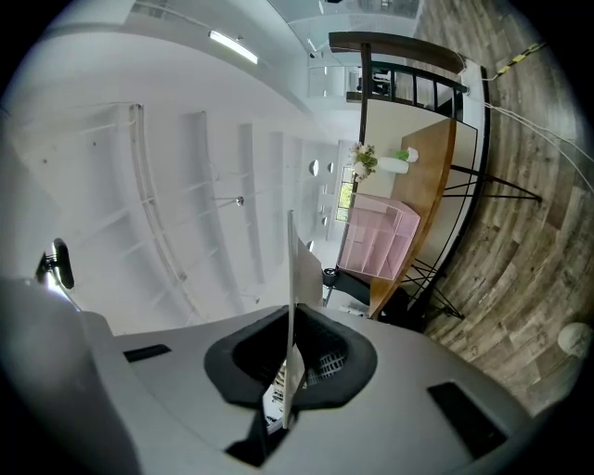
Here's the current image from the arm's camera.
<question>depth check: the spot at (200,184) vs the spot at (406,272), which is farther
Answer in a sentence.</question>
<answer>I'd go with the spot at (200,184).</answer>
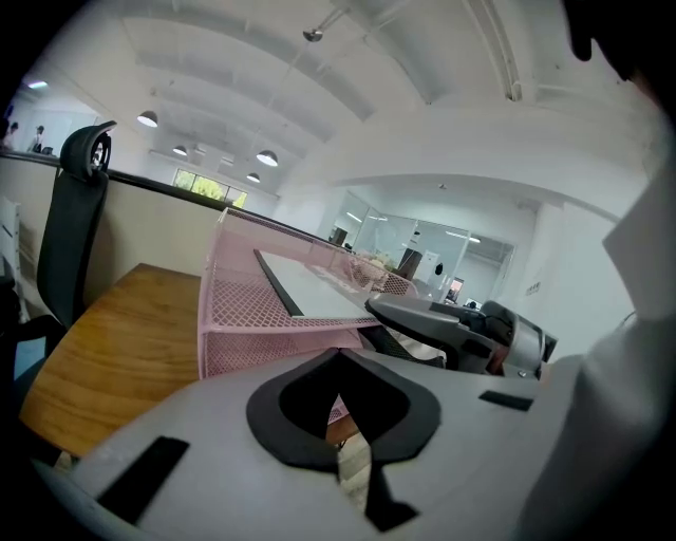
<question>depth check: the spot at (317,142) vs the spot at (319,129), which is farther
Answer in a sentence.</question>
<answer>I'd go with the spot at (317,142).</answer>
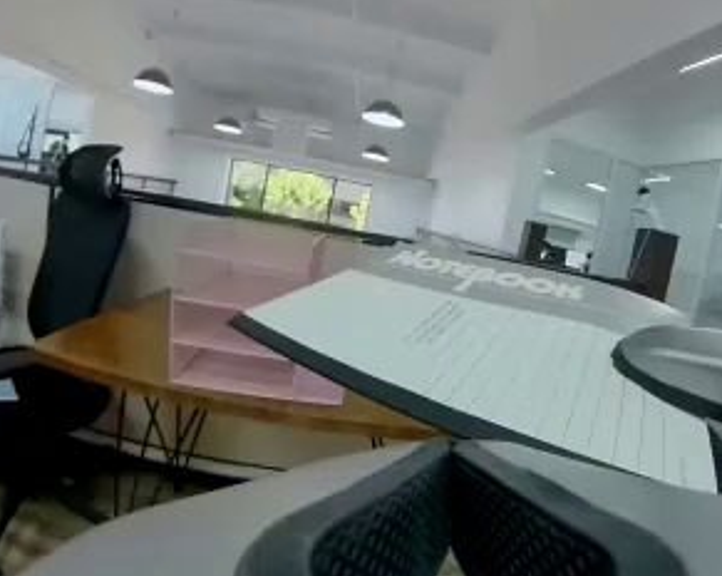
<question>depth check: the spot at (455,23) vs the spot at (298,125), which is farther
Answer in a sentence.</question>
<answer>I'd go with the spot at (298,125).</answer>
